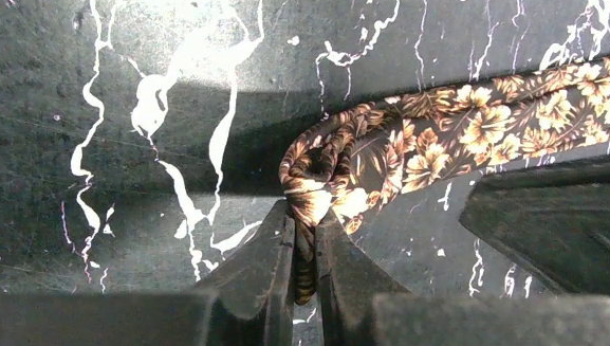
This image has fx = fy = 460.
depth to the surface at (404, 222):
23.5 centimeters
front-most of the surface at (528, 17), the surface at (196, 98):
the surface at (196, 98)
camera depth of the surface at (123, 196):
16.0 centimeters
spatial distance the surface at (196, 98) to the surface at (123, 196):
4.2 centimeters
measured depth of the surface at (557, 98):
24.3 centimeters
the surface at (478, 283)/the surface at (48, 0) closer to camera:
the surface at (48, 0)
